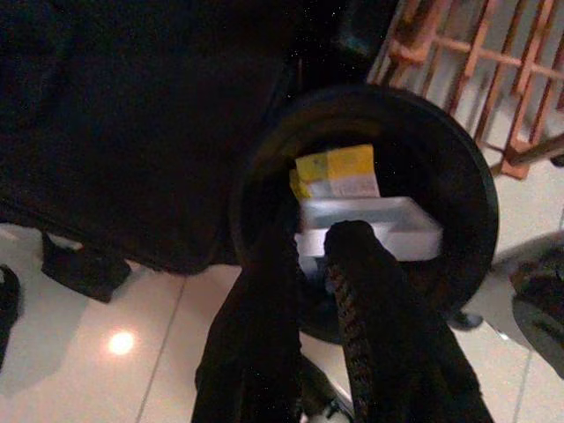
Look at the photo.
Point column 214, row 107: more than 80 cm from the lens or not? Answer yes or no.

No

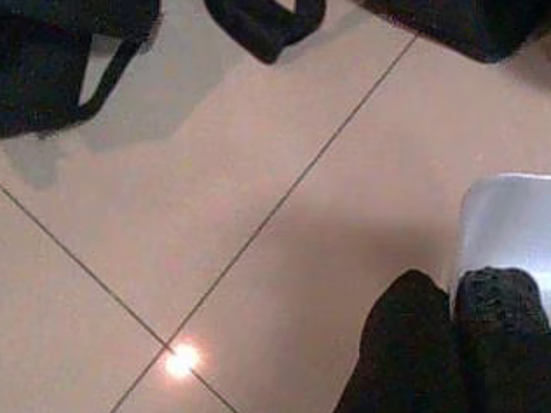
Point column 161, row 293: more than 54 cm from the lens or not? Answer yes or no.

Yes

